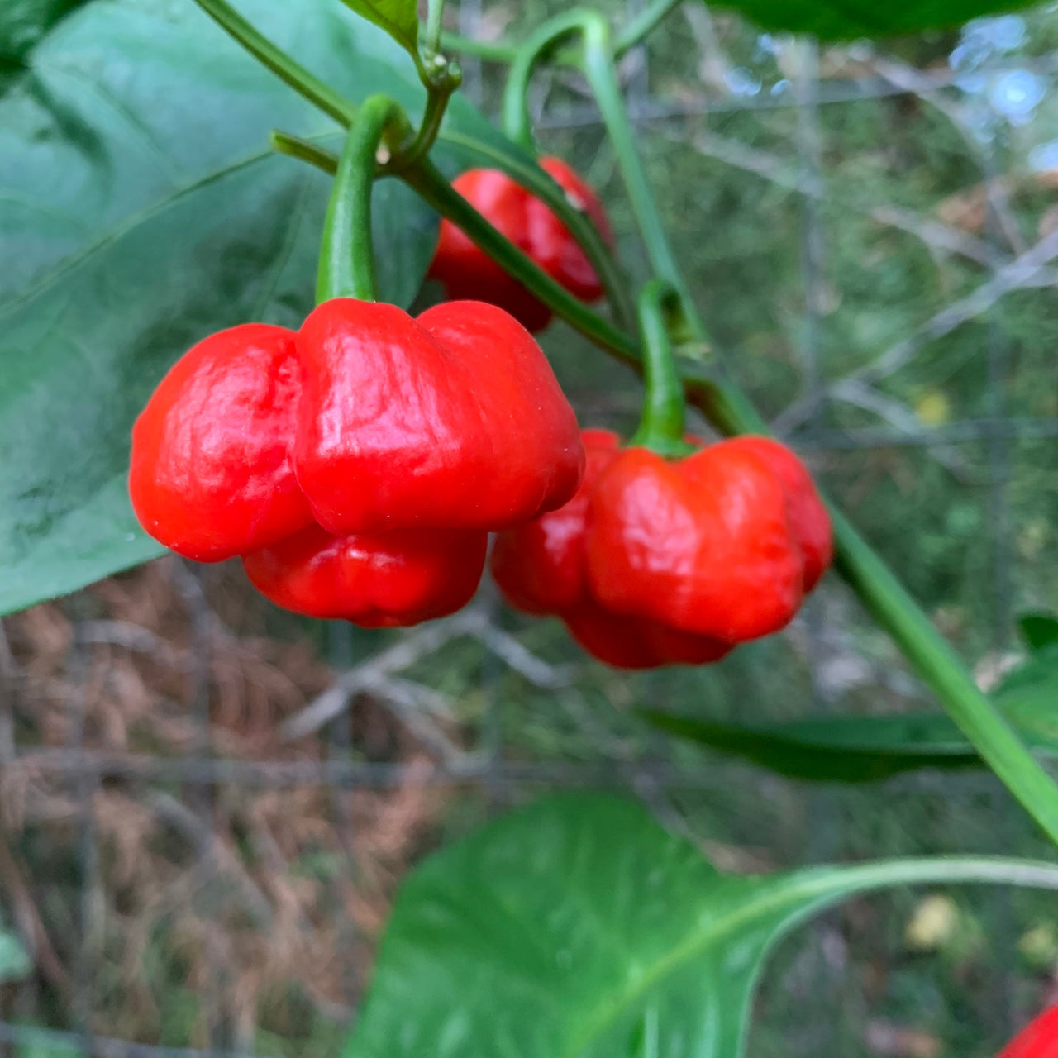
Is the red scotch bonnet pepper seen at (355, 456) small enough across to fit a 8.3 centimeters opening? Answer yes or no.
Yes.

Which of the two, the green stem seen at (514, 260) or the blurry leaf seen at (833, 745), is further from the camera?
The blurry leaf.

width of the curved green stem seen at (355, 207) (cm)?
Roughly 0.4 centimeters.

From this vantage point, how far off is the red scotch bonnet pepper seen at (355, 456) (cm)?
Roughly 11.8 centimeters.

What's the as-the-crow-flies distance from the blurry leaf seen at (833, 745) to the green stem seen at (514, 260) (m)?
Roughly 0.078 meters.

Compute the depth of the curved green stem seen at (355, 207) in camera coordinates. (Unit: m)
Roughly 0.130 meters.

